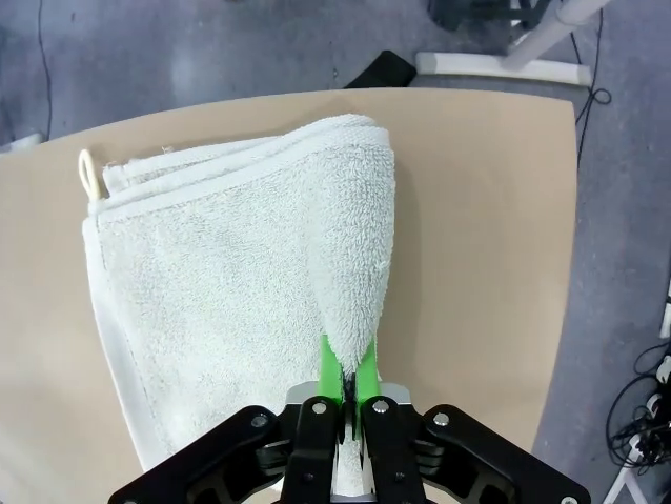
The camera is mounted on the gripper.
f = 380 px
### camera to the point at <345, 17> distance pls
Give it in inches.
37.3 inches

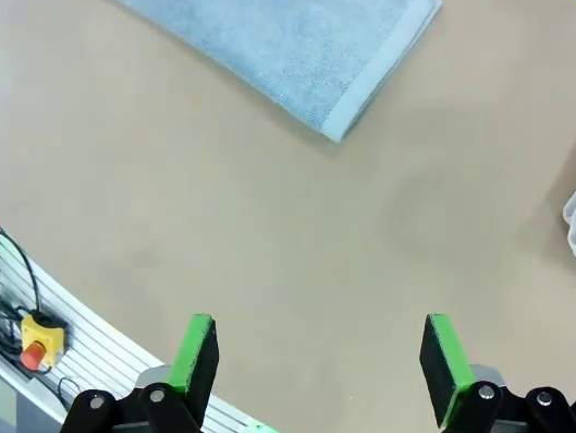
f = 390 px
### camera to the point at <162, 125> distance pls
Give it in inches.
14.4 inches

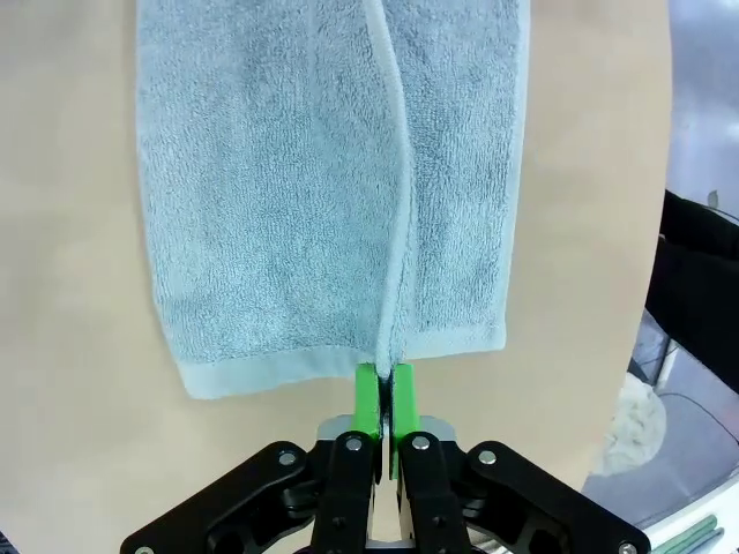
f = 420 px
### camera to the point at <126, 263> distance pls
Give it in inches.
7.3 inches

